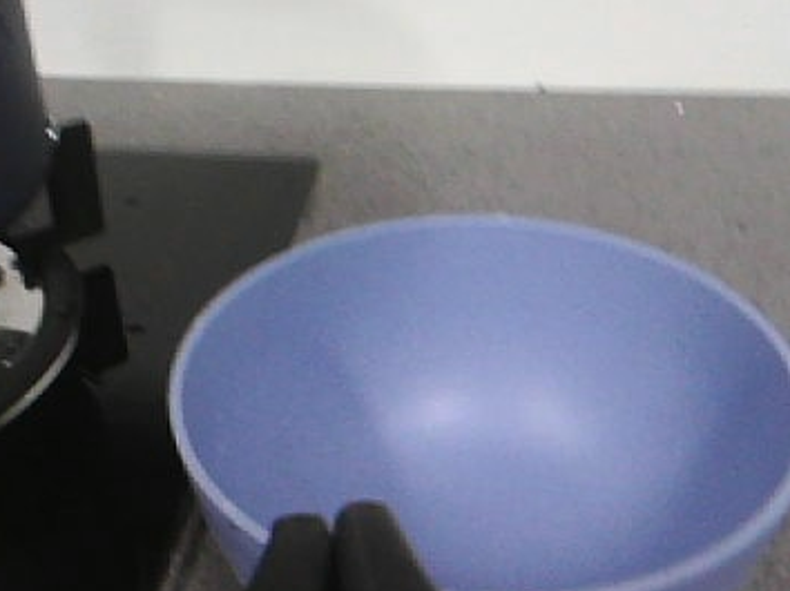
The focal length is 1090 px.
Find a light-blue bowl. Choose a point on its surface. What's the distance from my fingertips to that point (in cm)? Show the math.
Where the fingertips would meet: at (343, 590), depth ≈ 11.7 cm
Light-blue bowl: at (579, 422), depth ≈ 32.9 cm
Ahead = object depth − fingertip depth = 32.9 − 11.7 = 21.2 cm
Right of the fingertips ≈ 7.2 cm
Down from the fingertips ≈ 0.7 cm
Distance = √(ahead² + right² + down²) = √(21.2² + 7.2² + 0.7²) = 22.4 cm
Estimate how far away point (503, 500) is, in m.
0.317
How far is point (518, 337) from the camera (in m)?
0.334
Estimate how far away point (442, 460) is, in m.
0.328
